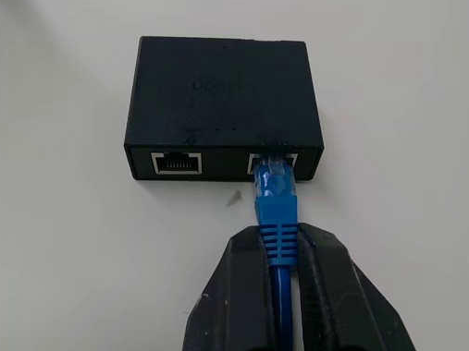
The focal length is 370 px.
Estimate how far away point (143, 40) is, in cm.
11.3
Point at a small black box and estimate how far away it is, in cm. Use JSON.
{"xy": [224, 107], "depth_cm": 10.3}
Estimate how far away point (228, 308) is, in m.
0.063
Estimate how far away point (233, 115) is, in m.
0.103
